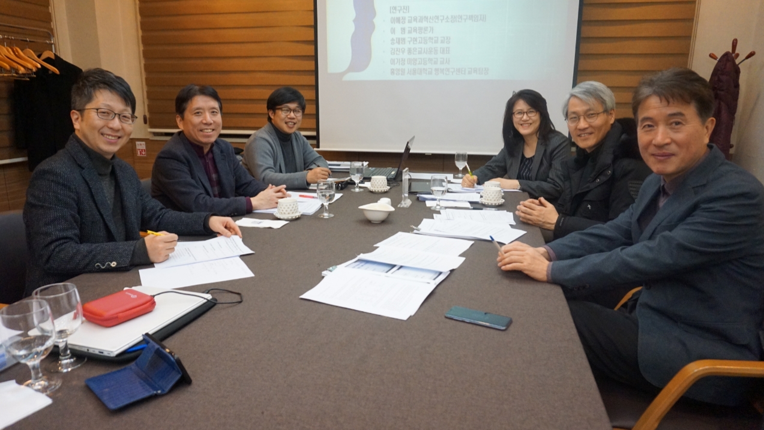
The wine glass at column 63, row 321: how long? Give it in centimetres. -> 15.7 cm
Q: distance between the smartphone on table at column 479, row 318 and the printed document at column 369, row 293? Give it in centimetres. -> 25.6 cm
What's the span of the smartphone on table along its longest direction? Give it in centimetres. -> 13.6 cm
